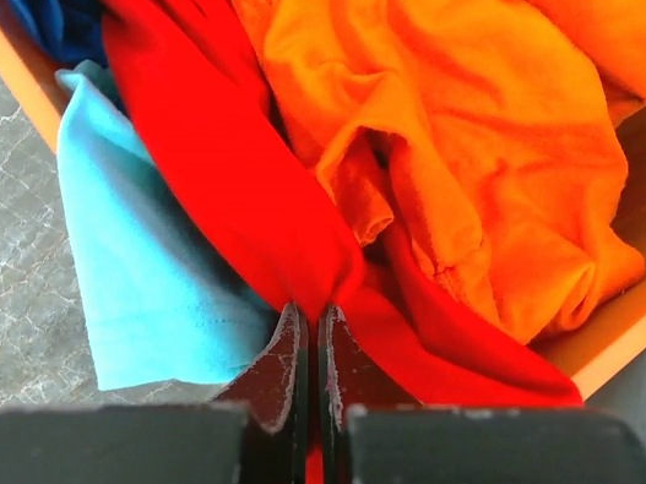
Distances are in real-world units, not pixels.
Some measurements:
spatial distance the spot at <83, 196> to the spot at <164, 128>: 3.4 centimeters
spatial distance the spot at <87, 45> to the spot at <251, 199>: 9.3 centimeters
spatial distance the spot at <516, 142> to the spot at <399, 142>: 6.7 centimeters
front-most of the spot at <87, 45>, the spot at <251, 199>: the spot at <251, 199>
